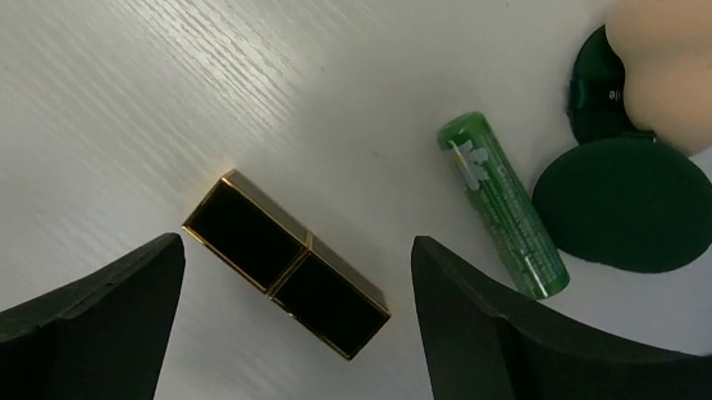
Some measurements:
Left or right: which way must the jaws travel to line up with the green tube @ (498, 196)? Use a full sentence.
The lateral correction needed for the green tube @ (498, 196) is to the right.
